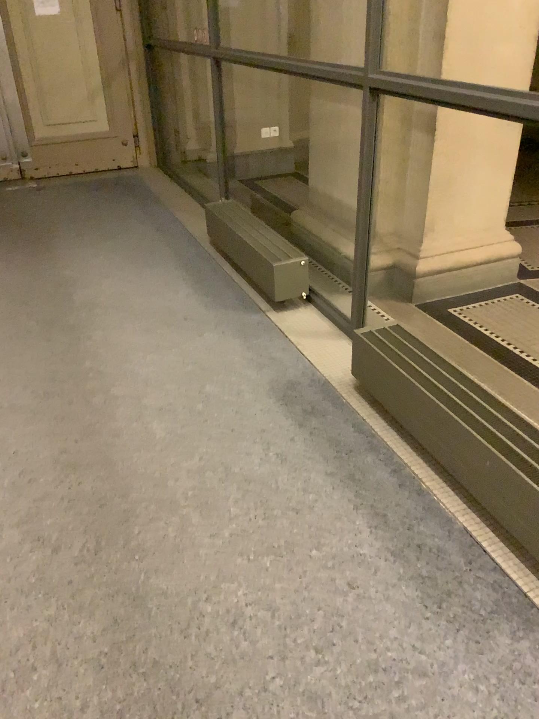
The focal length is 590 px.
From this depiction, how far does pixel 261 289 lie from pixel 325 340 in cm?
60

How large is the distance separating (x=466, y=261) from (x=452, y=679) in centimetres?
238

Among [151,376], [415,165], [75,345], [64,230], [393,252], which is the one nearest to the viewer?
[151,376]

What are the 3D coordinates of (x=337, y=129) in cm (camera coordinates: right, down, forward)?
(37, -121, 322)

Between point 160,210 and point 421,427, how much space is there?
3.34m

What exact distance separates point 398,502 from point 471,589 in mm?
364

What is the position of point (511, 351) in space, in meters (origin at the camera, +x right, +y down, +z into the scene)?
(1.11, 0.00, 2.72)

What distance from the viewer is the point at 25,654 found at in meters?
1.51

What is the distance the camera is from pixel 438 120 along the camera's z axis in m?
2.91

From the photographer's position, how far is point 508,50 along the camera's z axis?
9.53 ft

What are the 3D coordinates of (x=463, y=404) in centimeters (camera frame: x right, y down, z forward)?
(62, 17, 189)

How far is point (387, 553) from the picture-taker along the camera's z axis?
1749 millimetres

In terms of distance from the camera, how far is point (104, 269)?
3.78m

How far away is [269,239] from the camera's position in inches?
132

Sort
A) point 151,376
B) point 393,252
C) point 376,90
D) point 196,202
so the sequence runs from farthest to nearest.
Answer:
point 196,202 > point 393,252 > point 151,376 > point 376,90

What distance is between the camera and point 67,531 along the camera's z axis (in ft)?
6.11

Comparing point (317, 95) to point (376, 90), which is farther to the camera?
point (317, 95)

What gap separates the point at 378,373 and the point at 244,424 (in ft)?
1.84

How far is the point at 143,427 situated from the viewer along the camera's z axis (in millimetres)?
2328

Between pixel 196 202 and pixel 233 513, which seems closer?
pixel 233 513

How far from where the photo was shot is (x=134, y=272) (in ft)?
12.2

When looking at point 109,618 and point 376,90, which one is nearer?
point 109,618

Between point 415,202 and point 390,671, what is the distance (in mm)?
2427
